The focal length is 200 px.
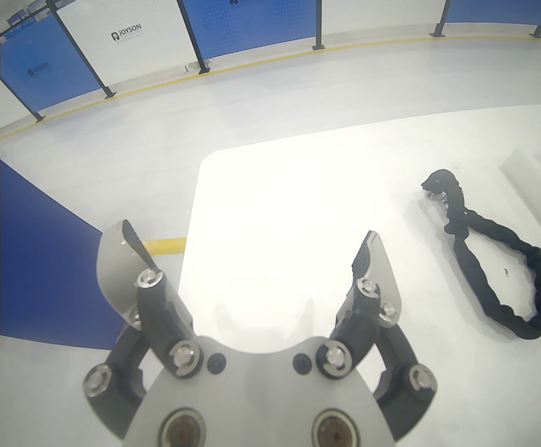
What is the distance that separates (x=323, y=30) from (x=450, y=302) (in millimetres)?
3234

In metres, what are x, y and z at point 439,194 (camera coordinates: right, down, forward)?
(0.309, -0.051, 0.340)

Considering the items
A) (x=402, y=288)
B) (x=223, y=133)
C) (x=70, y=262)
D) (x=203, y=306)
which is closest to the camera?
(x=402, y=288)

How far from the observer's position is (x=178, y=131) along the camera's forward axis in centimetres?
190.1

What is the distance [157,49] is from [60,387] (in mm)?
3414

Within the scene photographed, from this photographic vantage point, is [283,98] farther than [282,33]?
No

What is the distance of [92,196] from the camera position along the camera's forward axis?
1.613 m

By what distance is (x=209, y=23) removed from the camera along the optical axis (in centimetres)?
222.3

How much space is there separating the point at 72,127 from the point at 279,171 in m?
3.467

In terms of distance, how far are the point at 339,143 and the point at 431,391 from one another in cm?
47.5

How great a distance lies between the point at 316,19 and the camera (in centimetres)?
220.7

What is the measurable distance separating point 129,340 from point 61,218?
0.842m

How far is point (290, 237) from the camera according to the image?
0.345 m

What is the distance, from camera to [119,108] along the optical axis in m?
2.492

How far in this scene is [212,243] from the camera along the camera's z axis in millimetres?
366

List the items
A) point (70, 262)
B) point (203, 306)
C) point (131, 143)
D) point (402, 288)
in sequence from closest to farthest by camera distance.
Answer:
point (402, 288) < point (203, 306) < point (70, 262) < point (131, 143)

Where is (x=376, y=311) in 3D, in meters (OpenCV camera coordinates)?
(0.043, 0.033, 0.075)

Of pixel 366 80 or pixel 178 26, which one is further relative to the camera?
pixel 178 26

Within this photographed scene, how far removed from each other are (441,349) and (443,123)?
19.03 inches

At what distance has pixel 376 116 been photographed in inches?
61.07

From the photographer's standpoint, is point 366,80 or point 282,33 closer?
point 366,80

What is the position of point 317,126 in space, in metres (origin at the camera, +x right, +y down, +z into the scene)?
(0.441, -0.779, 1.604)

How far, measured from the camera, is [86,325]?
27.31 inches
